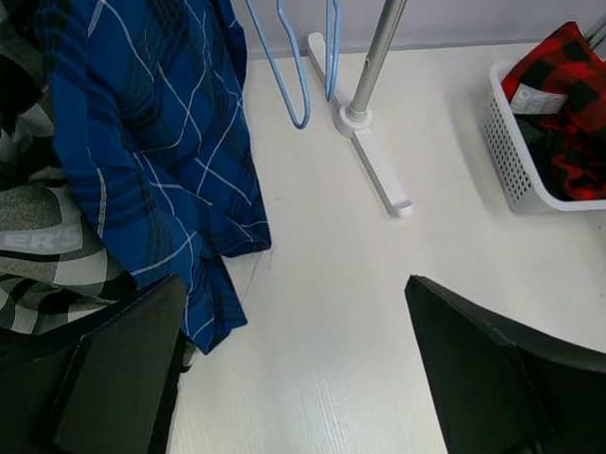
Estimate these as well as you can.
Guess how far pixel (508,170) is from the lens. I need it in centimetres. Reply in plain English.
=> From the viewpoint of this photo, pixel (508,170) is 61.5 cm away.
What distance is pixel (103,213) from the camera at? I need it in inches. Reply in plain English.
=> The distance from the camera to pixel (103,213) is 8.9 in.
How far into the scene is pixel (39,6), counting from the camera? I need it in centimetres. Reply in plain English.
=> From the lens, pixel (39,6) is about 20.0 cm away.
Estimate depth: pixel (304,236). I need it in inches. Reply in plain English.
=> Measured from the camera, pixel (304,236) is 22.0 in away.
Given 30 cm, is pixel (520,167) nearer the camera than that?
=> No.
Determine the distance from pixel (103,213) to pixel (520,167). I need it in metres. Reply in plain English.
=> Taking depth into account, pixel (103,213) and pixel (520,167) are 0.565 m apart.
